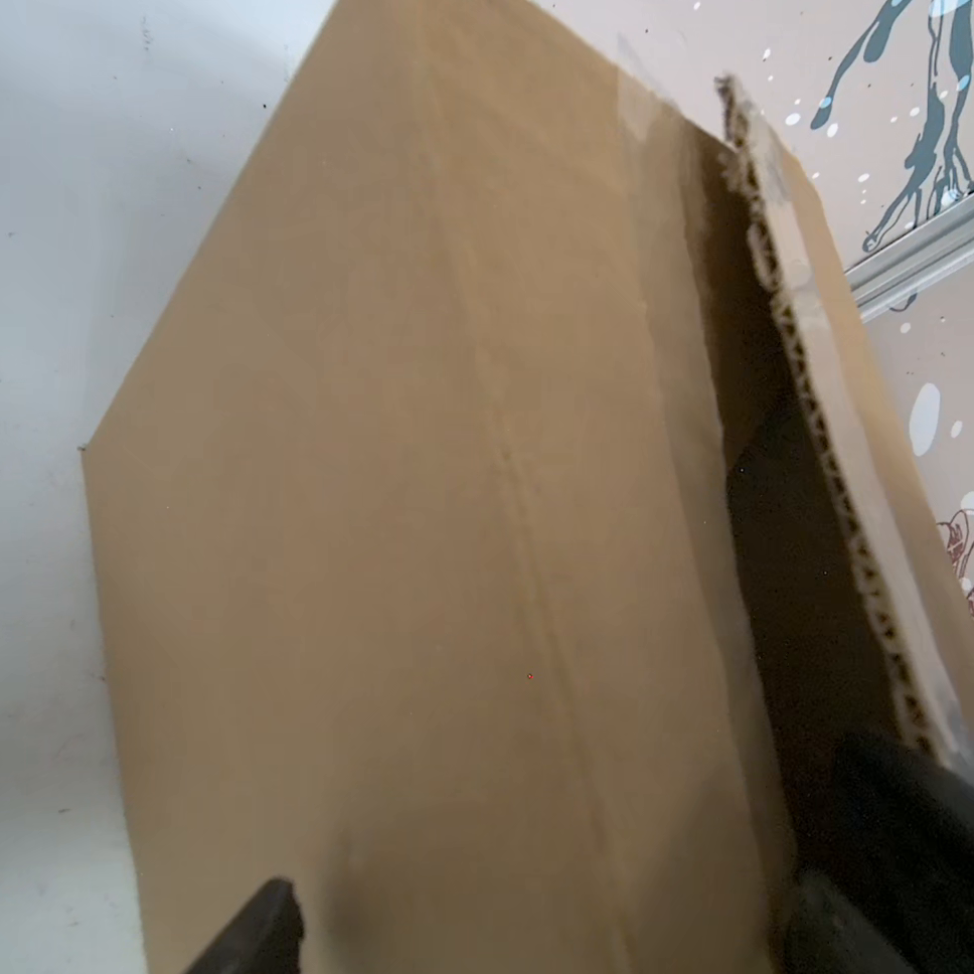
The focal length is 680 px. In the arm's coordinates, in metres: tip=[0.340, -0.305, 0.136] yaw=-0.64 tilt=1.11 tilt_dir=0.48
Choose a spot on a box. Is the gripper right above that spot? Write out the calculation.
Box: at (457, 382)
Where the gripper would land: (532, 908)
Error right in the image: about -0.036 m
Error up in the image: about 0.050 m
Image right, in the arm's axes = (cos(yaw), sin(yaw)) = (cos(-0.64), sin(-0.64)) = (0.802, -0.597)
Image up, in the arm's axes = (-sin(yaw), cos(yaw)) = (0.597, 0.802)
Move = error right * image right + error up * image up = -0.036 * (0.802, -0.597) + 0.050 * (0.597, 0.802) = (0.001, 0.062) m
Goal = tip + move = (0.340, -0.305) + (0.001, 0.062) = (0.341, -0.243) m
Length of the move = sqrt(0.001^2 + 0.062^2) = 0.062 m
Lined up (within 0.02 m)? 0.062 >= 0.02, so no
